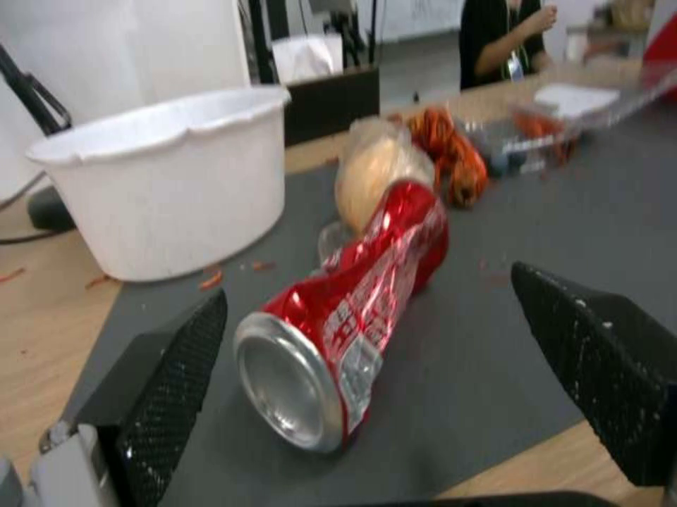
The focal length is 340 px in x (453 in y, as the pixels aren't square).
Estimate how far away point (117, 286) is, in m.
0.301
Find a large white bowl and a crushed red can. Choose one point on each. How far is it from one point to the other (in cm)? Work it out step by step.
Large white bowl: pixel (170, 185), depth ≈ 25.3 cm
Crushed red can: pixel (309, 351), depth ≈ 12.3 cm
Gap across the image ≈ 13.1 cm
Depth gap = 25.3 − 12.3 = 13.0 cm
Distance = √(gap across the image² + depth gap²) = √(13.1² + 13.0²) = 18.5 cm
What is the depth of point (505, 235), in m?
0.276
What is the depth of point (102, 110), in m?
0.589
